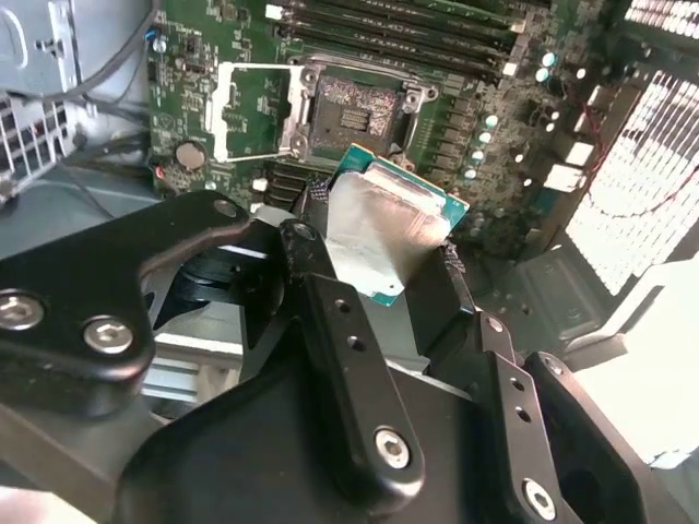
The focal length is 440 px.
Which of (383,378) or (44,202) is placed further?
(44,202)

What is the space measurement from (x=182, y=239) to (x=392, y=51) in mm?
240

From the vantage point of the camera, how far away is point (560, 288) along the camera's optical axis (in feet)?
0.92

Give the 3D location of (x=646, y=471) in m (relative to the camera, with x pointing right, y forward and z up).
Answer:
(0.060, 0.086, -0.042)

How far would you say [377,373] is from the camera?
0.07m

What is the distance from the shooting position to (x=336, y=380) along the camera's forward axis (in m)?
0.07

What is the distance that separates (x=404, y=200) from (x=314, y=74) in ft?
0.58

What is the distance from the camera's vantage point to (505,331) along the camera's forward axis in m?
0.12

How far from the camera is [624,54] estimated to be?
0.27 meters

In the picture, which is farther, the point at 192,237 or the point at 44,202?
the point at 44,202

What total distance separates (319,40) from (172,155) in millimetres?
138

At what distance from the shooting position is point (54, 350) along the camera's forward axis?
0.06m

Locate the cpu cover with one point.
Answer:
[223, 109]

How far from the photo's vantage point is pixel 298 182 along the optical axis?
33.1 cm

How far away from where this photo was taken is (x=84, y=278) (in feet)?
0.22

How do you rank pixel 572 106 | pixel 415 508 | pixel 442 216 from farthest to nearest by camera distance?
pixel 572 106 → pixel 442 216 → pixel 415 508

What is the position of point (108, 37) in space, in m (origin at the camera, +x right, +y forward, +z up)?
(-0.161, 0.289, 0.150)

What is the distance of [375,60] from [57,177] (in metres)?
0.26
